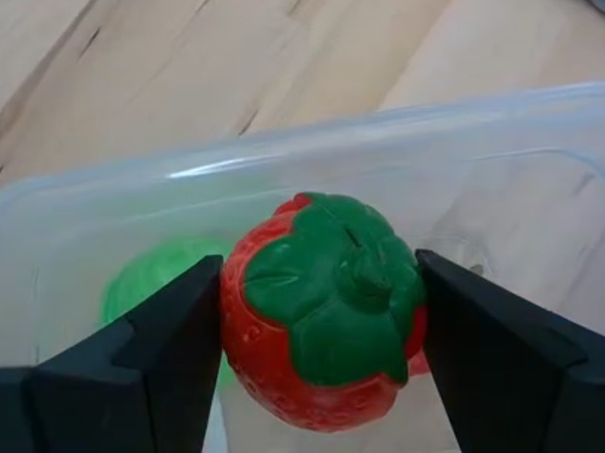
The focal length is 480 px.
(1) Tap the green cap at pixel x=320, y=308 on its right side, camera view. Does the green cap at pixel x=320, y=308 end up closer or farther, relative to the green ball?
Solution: closer
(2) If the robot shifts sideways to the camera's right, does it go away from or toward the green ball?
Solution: away from
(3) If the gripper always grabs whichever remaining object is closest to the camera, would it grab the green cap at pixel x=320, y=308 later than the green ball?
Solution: no
